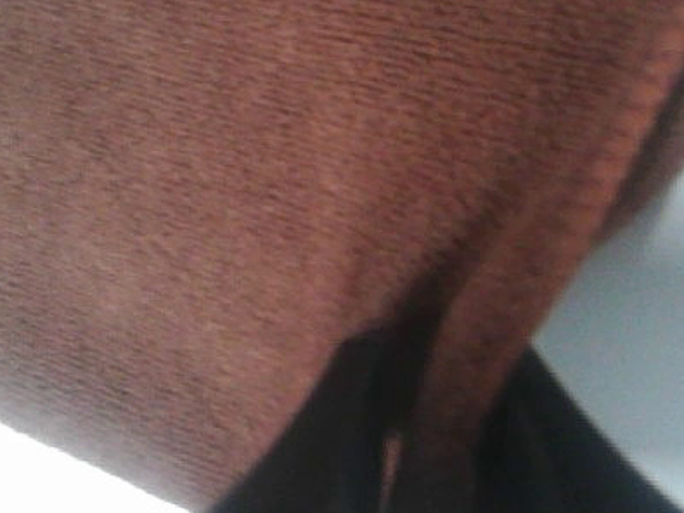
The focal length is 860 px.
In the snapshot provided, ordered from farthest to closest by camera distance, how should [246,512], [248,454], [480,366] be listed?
[248,454], [480,366], [246,512]

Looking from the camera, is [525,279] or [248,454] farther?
[248,454]

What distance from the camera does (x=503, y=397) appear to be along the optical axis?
0.099 m

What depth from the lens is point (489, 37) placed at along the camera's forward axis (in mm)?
111

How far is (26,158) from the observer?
15.8cm

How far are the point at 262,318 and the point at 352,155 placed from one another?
0.033 meters

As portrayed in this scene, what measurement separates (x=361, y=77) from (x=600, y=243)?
1.60 inches

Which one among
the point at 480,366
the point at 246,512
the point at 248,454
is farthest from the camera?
the point at 248,454

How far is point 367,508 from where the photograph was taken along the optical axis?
9.6 cm

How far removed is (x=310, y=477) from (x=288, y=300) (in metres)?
0.056

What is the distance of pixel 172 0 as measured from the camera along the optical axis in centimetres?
13.5

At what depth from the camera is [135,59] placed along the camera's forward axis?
0.141m

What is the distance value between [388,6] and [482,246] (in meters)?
0.036

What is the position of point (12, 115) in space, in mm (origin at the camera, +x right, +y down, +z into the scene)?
(-57, -25, 157)

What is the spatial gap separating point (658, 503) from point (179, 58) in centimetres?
9.6

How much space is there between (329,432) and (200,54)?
0.068 metres

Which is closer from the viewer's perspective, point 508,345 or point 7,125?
point 508,345

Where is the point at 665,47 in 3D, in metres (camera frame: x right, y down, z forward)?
(0.039, -0.025, 0.100)

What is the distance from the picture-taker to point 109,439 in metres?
0.163

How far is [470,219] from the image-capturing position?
0.116 metres

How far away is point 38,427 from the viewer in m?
0.173

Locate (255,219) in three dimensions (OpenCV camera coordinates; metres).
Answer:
(-0.014, -0.006, 0.138)

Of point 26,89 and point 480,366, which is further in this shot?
point 26,89
